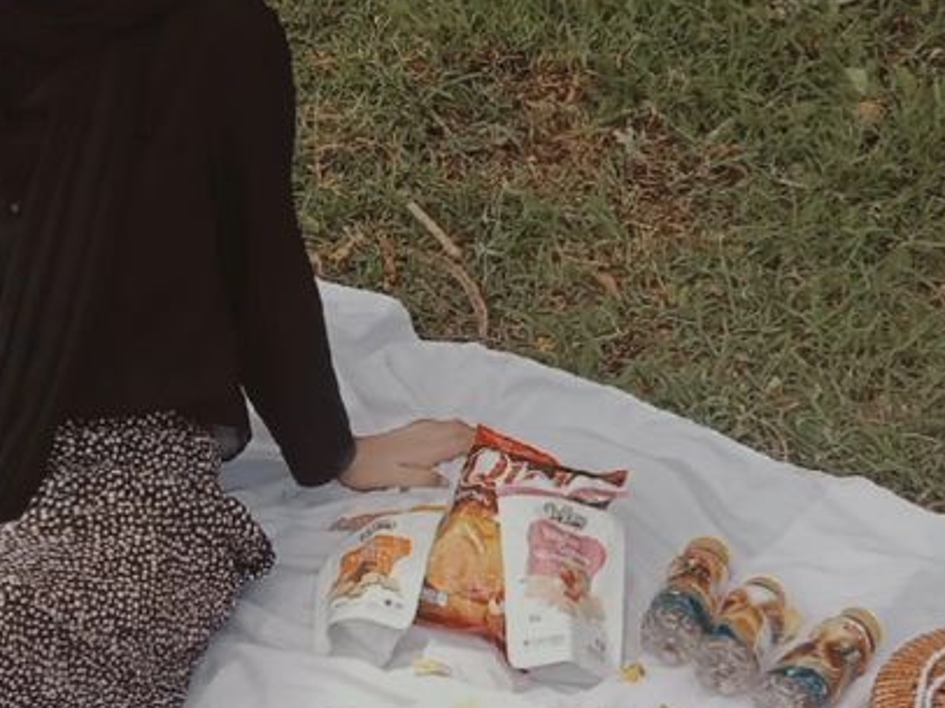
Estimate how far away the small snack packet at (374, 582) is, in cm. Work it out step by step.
Opposite edges: (418, 498), (374, 664)
Real size ≈ 25.6 cm
Apparent size = √((418 − 374)² + (664 − 498)²) = 172 px
Focal length ≈ 2260 px
Depth = focal length × real size ÷ apparent size = 2260 × 25.6 ÷ 172 = 336.4 cm
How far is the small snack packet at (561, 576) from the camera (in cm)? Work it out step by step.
Opposite edges: (559, 495), (559, 682)
Real size ≈ 27.5 cm
Apparent size = 682 − 495 = 187 px
Depth = focal length × real size ÷ apparent size = 2260 × 27.5 ÷ 187 = 332.4 cm
